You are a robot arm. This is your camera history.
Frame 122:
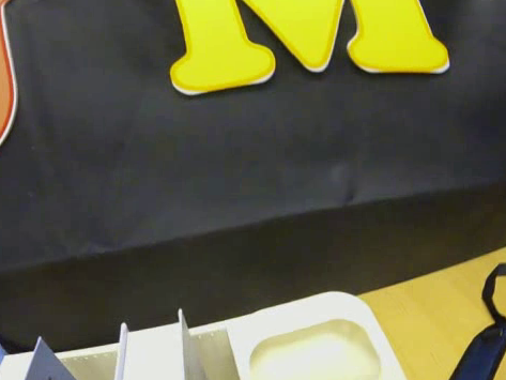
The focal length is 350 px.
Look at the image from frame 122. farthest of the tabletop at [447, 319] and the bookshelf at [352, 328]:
tabletop
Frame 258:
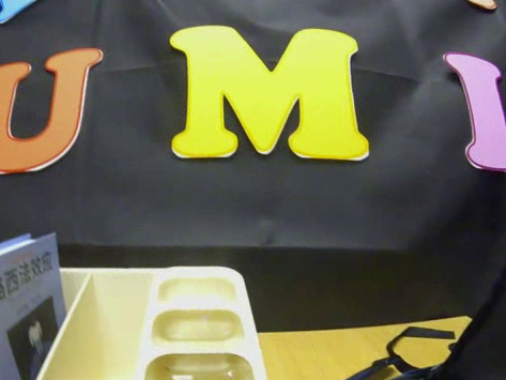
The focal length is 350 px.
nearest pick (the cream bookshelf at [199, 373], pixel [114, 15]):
cream bookshelf at [199, 373]
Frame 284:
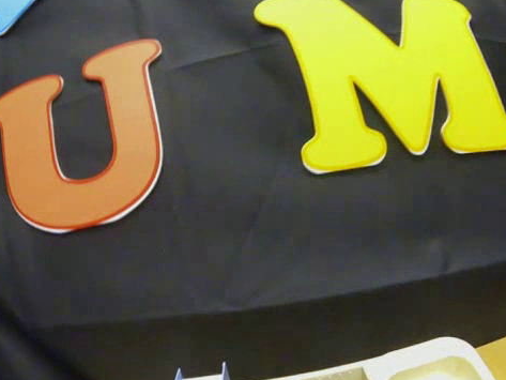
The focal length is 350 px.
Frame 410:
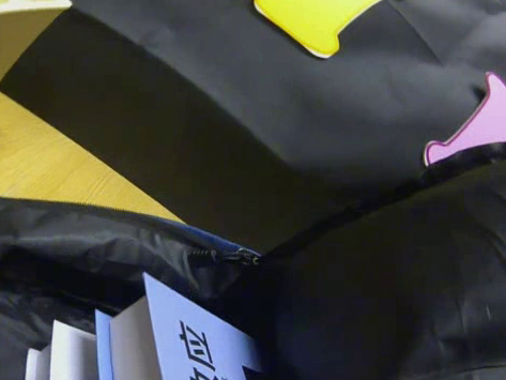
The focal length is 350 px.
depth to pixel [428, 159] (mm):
475
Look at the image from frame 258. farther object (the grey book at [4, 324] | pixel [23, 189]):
pixel [23, 189]
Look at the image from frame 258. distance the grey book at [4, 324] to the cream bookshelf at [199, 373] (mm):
169
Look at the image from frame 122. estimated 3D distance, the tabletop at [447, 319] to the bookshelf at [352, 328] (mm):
289
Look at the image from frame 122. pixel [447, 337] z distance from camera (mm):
361
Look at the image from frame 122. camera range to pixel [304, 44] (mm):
352
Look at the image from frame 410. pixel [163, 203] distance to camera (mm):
494
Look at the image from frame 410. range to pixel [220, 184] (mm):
484
